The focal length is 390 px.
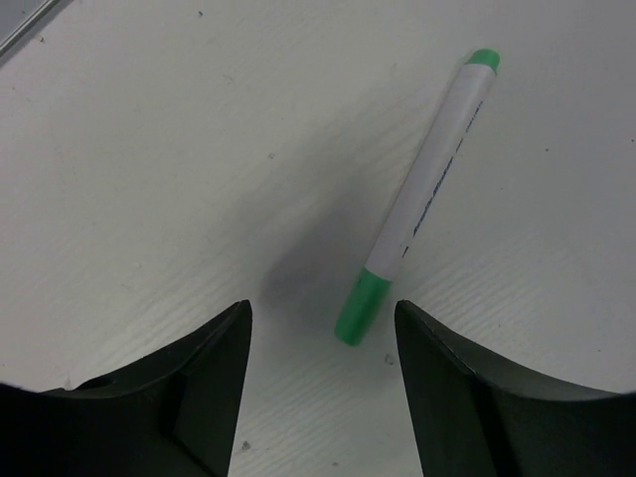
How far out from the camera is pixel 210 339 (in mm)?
109

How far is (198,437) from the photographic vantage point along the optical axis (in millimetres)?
87

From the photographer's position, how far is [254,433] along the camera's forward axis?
0.561 ft

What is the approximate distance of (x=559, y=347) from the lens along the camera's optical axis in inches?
6.44

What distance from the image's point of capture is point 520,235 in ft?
0.52

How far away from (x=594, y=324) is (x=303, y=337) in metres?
0.12

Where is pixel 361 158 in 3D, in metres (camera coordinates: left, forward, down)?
(-0.014, 0.157, -0.035)

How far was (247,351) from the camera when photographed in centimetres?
14.1

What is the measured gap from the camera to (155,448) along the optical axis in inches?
2.59

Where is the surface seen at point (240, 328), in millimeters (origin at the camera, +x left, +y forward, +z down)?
(28, 131, 28)

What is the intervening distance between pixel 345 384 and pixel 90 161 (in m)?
0.14

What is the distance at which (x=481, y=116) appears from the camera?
155 mm

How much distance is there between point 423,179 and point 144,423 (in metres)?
0.13

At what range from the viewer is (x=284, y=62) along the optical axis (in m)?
0.15

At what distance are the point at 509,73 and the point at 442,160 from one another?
0.04 m

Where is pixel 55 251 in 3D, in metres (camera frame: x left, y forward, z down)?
(0.115, 0.164, 0.003)

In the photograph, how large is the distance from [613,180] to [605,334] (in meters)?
0.06

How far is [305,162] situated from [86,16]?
105mm
